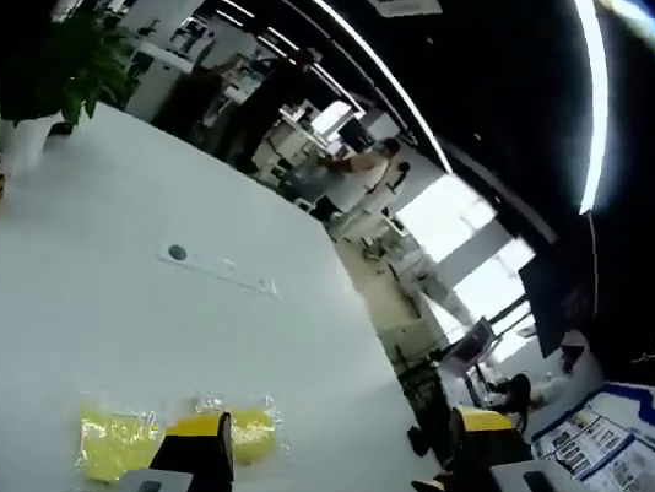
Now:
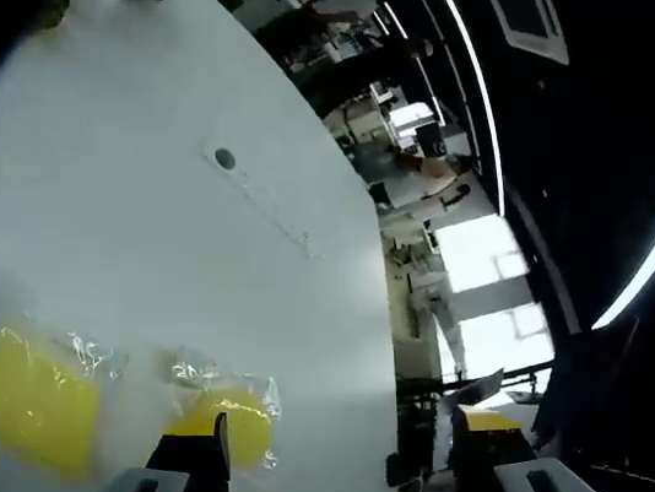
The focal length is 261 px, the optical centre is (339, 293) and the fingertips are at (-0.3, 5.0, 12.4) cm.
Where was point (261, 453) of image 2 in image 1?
[276, 453]
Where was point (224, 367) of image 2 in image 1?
[237, 397]
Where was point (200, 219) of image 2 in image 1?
[179, 303]
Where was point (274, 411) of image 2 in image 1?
[278, 419]
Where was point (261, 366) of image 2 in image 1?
[264, 387]
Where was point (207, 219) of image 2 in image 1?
[184, 301]
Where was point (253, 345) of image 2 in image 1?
[250, 375]
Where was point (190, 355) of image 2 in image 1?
[206, 394]
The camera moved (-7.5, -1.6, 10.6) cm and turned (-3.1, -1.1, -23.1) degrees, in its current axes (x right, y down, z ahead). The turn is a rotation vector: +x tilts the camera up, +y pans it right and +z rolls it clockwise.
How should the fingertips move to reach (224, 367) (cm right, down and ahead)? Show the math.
Same point in image 1: (237, 397)
Lens distortion: too large to triangulate
Depth by eye ≈ 25.8 cm
Right of the camera ≈ -12.6 cm
Down from the camera ≈ 8.1 cm
From the fingertips = (right, down, depth) - fingertips = (-12.6, 8.1, 25.8) - (-0.3, 5.0, 12.4) = (-12.3, 3.1, 13.4) cm
If I closed now, would that point be between the fingertips? no
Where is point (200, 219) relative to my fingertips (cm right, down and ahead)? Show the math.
Same point in image 1: (179, 303)
Lens distortion: too large to triangulate
Depth by eye ≈ 27.3 cm
Right of the camera ≈ -16.8 cm
Down from the camera ≈ -9.0 cm
From the fingertips = (right, down, depth) - fingertips = (-16.8, -9.0, 27.3) - (-0.3, 5.0, 12.4) = (-16.5, -14.0, 14.9) cm
If I closed now, would that point be between the fingertips? no
